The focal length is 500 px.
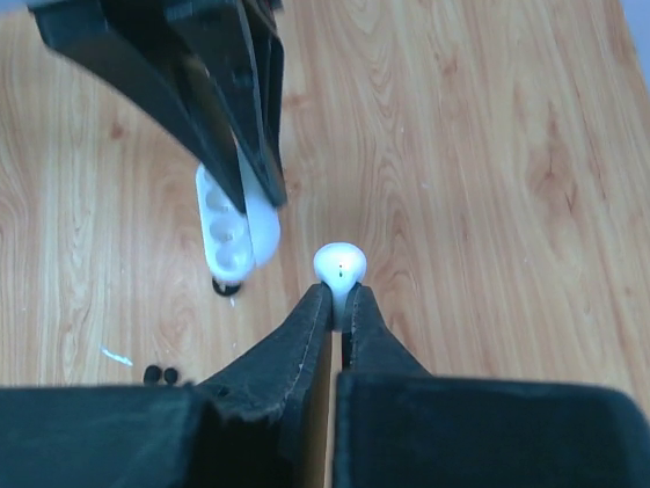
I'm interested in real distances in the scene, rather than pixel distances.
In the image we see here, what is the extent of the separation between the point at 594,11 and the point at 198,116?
1.927 feet

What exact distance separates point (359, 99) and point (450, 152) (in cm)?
11.0

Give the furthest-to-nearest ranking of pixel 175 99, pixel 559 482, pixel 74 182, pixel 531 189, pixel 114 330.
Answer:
1. pixel 531 189
2. pixel 74 182
3. pixel 114 330
4. pixel 175 99
5. pixel 559 482

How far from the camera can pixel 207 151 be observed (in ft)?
0.690

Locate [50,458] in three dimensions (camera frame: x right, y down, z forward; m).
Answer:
(-0.017, 0.014, 0.032)

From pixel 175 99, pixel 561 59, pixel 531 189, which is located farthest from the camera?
pixel 561 59

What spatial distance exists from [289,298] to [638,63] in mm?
501

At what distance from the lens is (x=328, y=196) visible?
488 mm

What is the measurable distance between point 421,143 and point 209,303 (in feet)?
0.870

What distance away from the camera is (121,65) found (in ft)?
0.548

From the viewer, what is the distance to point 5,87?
48.6cm

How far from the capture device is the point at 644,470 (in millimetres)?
30

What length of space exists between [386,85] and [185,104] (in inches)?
14.67

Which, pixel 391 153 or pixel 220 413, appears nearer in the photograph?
pixel 220 413

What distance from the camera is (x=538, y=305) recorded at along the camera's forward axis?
0.478 m

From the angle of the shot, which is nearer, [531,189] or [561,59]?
[531,189]

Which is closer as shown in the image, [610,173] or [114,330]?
[114,330]

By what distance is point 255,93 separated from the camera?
0.634 feet

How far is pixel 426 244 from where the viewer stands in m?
0.485

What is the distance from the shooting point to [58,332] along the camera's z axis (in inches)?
17.03

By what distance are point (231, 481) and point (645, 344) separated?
21.56 inches

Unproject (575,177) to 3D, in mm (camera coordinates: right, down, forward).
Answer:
(271, -71, 520)

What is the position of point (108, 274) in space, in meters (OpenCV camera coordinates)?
(-0.191, 0.027, 0.449)
